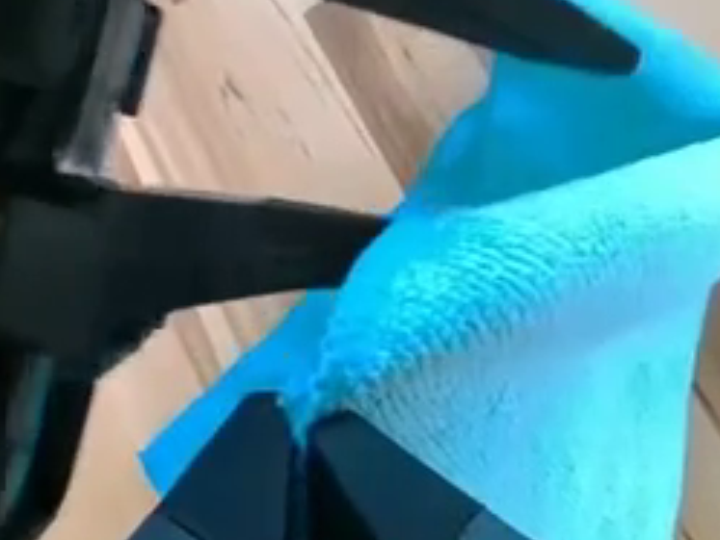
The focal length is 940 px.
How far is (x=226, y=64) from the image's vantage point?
1.243 feet

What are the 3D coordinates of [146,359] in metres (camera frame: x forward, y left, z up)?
(0.360, 0.084, -0.035)

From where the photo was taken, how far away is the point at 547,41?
0.502 ft

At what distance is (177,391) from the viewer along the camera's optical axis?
353 mm

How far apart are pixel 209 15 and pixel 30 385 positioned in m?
0.28

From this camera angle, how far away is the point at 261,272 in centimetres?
14.0

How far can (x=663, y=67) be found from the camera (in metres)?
0.17

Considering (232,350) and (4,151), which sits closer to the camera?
(4,151)

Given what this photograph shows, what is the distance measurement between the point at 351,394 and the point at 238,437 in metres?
0.02

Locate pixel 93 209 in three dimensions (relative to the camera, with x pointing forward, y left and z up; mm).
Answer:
(133, 39, 9)

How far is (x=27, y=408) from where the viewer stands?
132 millimetres

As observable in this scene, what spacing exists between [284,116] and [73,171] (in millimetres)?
236

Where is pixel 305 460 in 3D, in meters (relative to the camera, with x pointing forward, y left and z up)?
(0.090, 0.006, -0.018)

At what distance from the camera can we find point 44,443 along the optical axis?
13.8 centimetres

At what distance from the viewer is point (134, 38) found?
144 mm

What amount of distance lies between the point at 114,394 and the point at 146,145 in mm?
104

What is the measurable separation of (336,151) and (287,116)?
27 mm

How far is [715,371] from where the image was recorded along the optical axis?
298 mm

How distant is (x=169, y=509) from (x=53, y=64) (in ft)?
0.24
